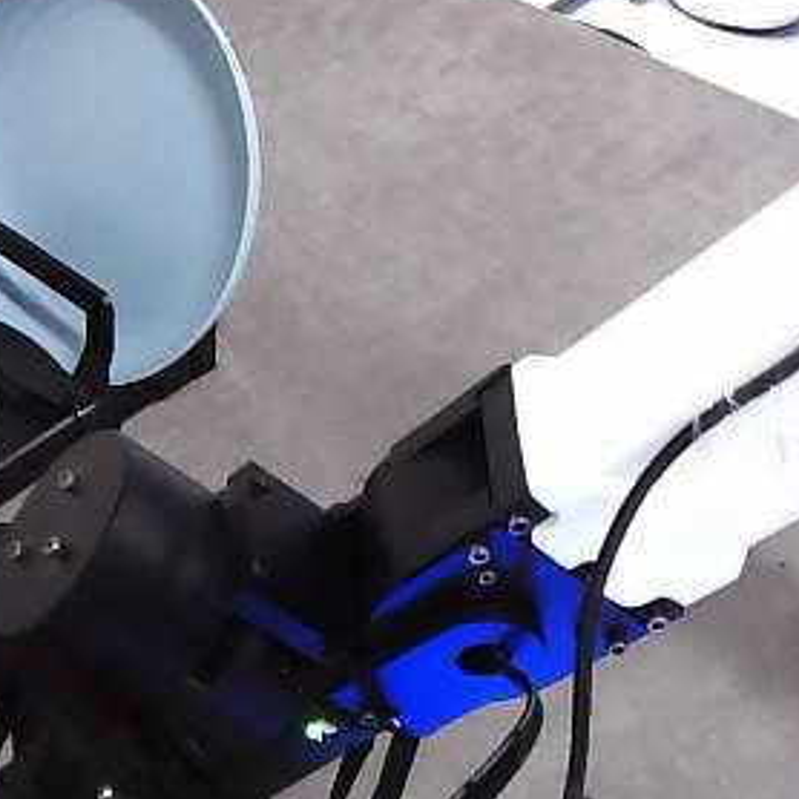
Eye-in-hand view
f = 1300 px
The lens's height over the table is 466 millimetres.
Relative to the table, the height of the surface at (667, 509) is 241 millimetres.
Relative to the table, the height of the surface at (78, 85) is 124 millimetres.
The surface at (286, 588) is 209 millimetres above the table.
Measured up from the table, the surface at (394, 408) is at 0 millimetres.
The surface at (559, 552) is 229 millimetres above the table.
